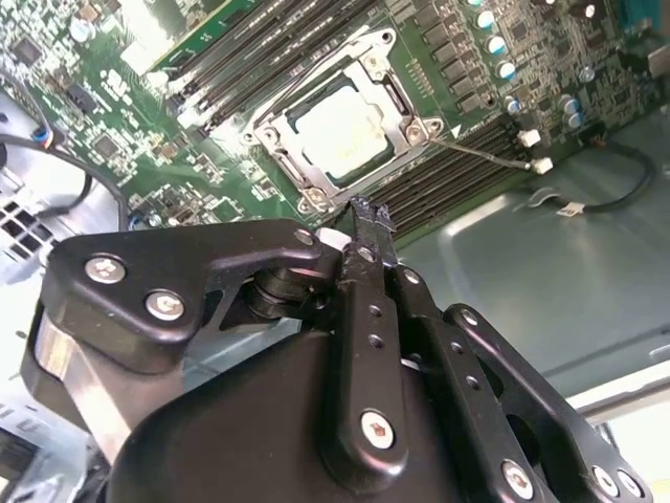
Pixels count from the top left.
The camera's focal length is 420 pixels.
please estimate depth for the point at x=611, y=291
A: 7 inches B: 10 inches
-> A
please estimate depth for the point at x=556, y=24
A: 8 inches B: 16 inches
-> A
please estimate depth for the point at x=603, y=257
A: 5 inches B: 8 inches C: 13 inches
-> B
please estimate depth for the point at x=203, y=437
[inches] No need to be exact.
-> 2 inches.
please estimate depth for the point at x=88, y=19
A: 8 inches B: 19 inches C: 13 inches D: 30 inches
-> A
please estimate depth for the point at x=188, y=62
A: 8 inches B: 4 inches
-> A
How far would I have to move to get from the point at x=556, y=24 to the point at x=153, y=400 in a straight line?
A: 3 inches B: 10 inches C: 5 inches
-> B
does the point at x=153, y=400 exceed 5 inches in distance from the camera
A: Yes B: No
-> B
